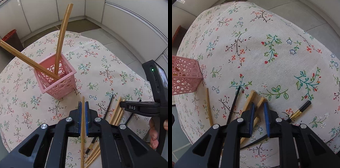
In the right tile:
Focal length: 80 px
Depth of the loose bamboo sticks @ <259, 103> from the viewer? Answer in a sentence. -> The camera is separated from the loose bamboo sticks @ <259, 103> by 122 millimetres.
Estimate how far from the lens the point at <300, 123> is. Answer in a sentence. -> The camera is separated from the point at <300, 123> by 105 millimetres.
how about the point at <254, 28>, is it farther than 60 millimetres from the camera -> Yes.
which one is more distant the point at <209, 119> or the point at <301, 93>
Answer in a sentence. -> Between the point at <301, 93> and the point at <209, 119>, the one that lies farther from the camera is the point at <209, 119>.
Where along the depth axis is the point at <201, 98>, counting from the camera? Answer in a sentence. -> Relative to the camera, the point at <201, 98> sits at a depth of 175 millimetres.
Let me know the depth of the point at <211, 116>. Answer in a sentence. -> In this image, the depth of the point at <211, 116> is roughly 164 millimetres.
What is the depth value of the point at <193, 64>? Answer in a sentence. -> The point at <193, 64> lies at roughly 159 millimetres from the camera.
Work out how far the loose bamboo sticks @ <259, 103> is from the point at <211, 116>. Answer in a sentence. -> The segment joining the loose bamboo sticks @ <259, 103> and the point at <211, 116> has a length of 135 millimetres.
